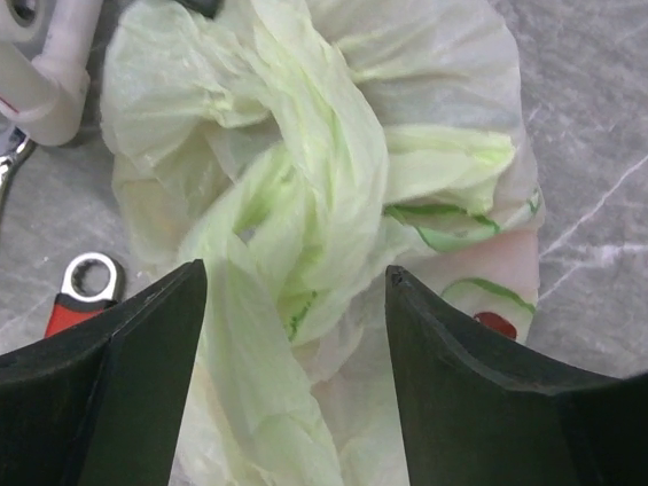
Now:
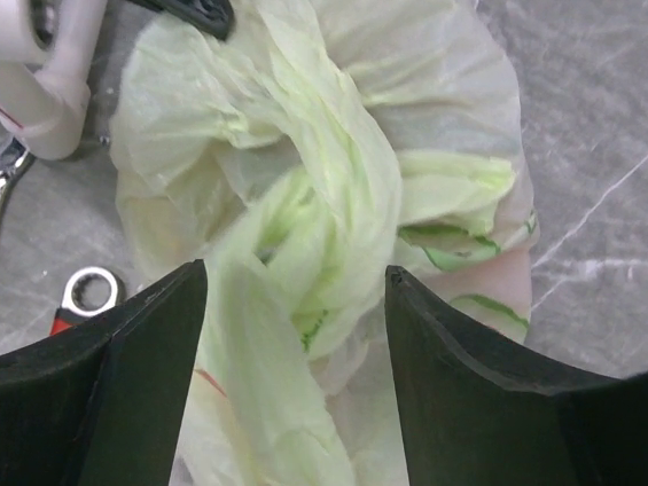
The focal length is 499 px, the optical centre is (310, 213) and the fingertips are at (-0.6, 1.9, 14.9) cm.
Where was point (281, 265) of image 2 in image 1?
[261, 244]
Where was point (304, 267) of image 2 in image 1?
[285, 246]
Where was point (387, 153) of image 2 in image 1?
[371, 124]
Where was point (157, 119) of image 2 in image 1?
[140, 98]
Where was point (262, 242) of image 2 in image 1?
[242, 220]
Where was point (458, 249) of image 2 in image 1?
[455, 229]
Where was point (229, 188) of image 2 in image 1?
[221, 170]
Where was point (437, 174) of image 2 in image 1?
[429, 150]
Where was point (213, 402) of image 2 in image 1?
[203, 388]
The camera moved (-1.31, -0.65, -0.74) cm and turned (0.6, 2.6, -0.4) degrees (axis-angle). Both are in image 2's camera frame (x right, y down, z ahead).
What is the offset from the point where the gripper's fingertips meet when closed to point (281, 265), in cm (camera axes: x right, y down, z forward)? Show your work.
Match in image 1: (261, 244)
Lens distortion: small
Corrected for the turn = (261, 244) rotated by (-0.6, -2.6, 0.4) degrees = (238, 249)
Disparity in x = 238 − 281 = -43 px
Pixels from centre = 238 − 310 = -72 px
Depth = (focal length × move right − pixels from centre × move ahead) / disparity = (499 × (-1.31) − (-72) × (-0.74)) / (-43) = (-653.69 − 53.28) / (-43) = -706.97 / (-43) = 16.4 cm
Right of the camera = (x − centre x) × depth / focal length = (281 − 310) × 16.4 / 499 = -1.0 cm
Down from the camera = (y − centre y) × depth / focal length = (265 − 213) × 16.4 / 499 = 1.7 cm
Offset = (right, down, depth) − fingertips = (-1.0, 1.7, 16.4) − (-0.6, 1.9, 14.9) = (-0.4, -0.2, 1.5) cm
Is that point where the fingertips would close? maybe
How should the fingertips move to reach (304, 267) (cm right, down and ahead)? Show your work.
Match in image 1: (285, 246)
Lens distortion: small
Corrected for the turn = (285, 246) rotated by (-0.6, -2.6, 0.4) degrees = (262, 251)
Disparity in x = 262 − 304 = -42 px
Pixels from centre = 262 − 310 = -48 px
Depth = (focal length × move right − pixels from centre × move ahead) / disparity = (499 × (-1.31) − (-48) × (-0.74)) / (-42) = (-653.69 − 35.52) / (-42) = -689.21 / (-42) = 16.4 cm
Right of the camera = (x − centre x) × depth / focal length = (304 − 310) × 16.4 / 499 = -0.2 cm
Down from the camera = (y − centre y) × depth / focal length = (267 − 213) × 16.4 / 499 = 1.8 cm
Offset = (right, down, depth) − fingertips = (-0.2, 1.8, 16.4) − (-0.6, 1.9, 14.9) = (0.4, -0.1, 1.5) cm
Is that point where the fingertips would close? maybe
